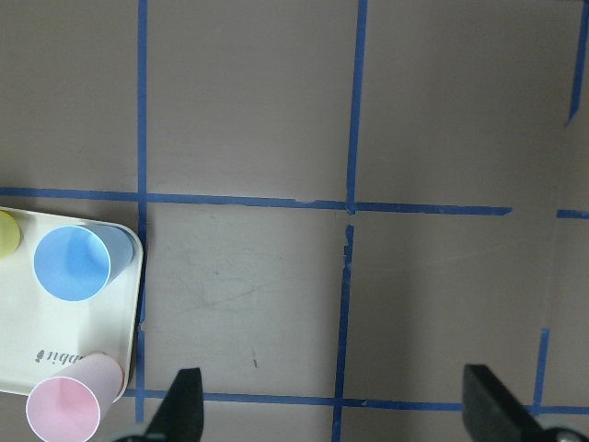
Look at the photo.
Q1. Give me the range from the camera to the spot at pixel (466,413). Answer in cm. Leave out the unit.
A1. 14.4

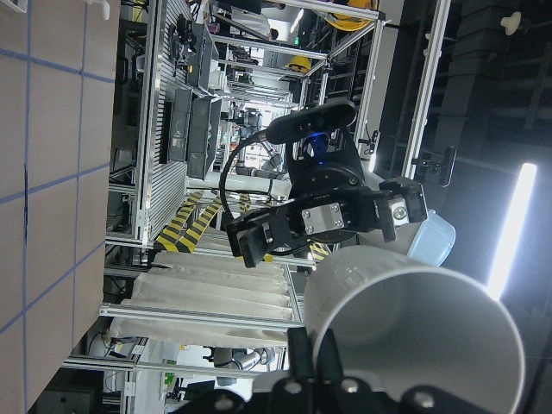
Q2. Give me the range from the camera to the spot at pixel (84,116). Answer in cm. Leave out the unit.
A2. 97.6

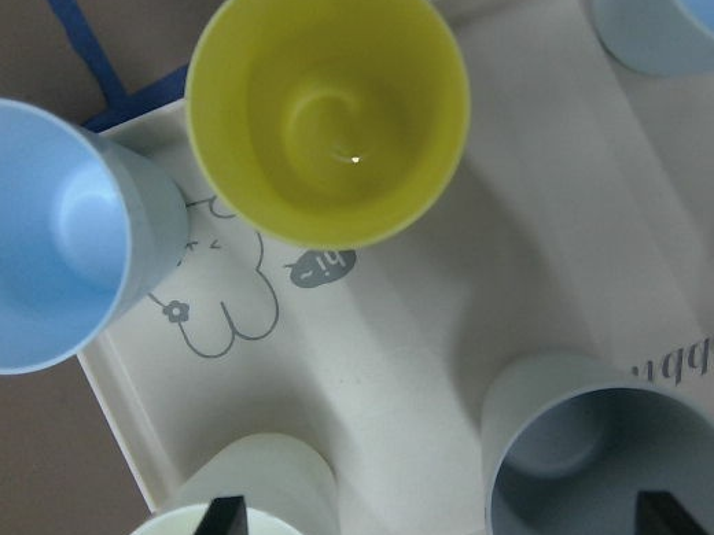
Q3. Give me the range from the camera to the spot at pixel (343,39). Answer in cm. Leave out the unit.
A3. 21.5

